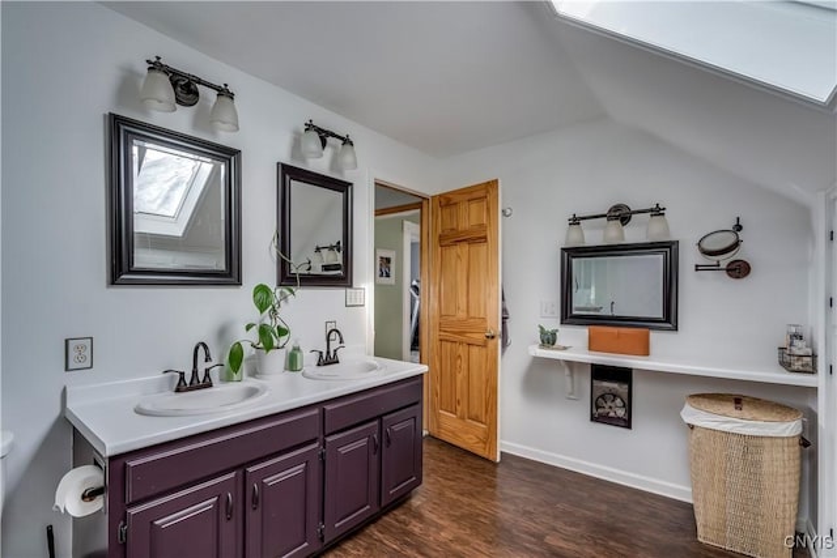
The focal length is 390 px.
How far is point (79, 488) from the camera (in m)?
1.281
